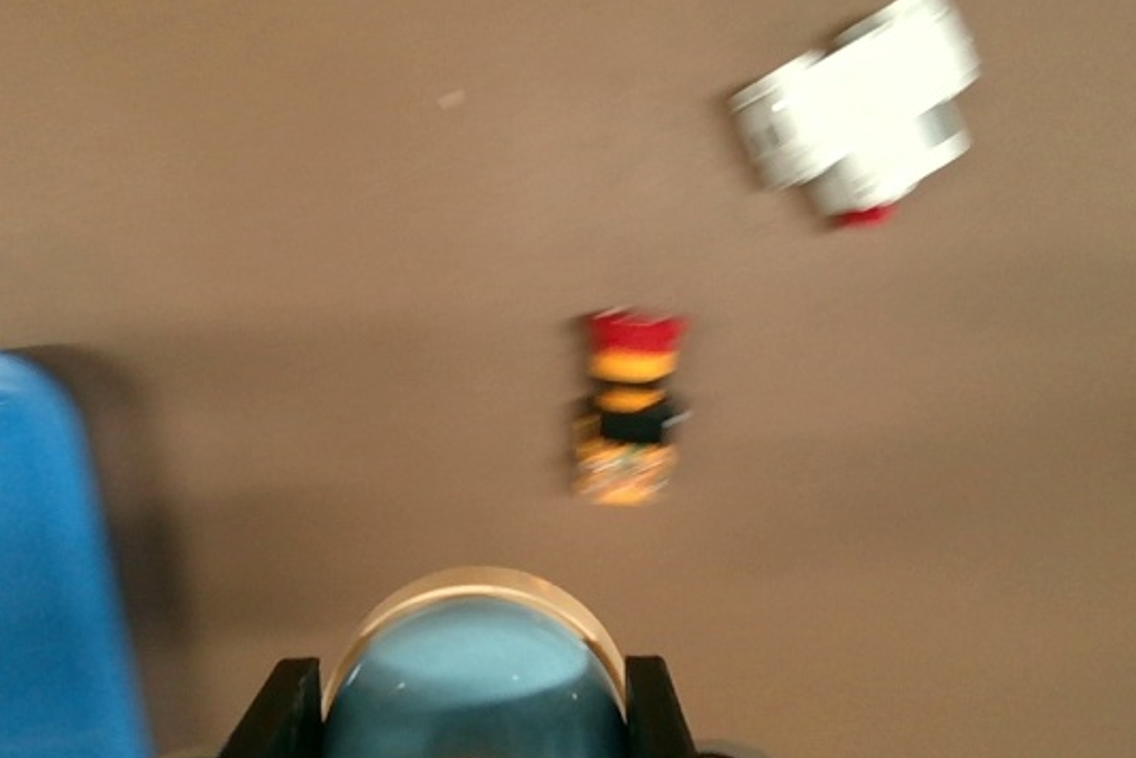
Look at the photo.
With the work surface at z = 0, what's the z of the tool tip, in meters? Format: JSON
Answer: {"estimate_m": 0.198}
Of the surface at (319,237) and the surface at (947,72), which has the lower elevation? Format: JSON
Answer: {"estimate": "surface at (319,237)"}
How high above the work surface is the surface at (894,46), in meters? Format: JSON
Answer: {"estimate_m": 0.034}
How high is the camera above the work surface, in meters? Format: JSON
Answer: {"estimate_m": 0.351}
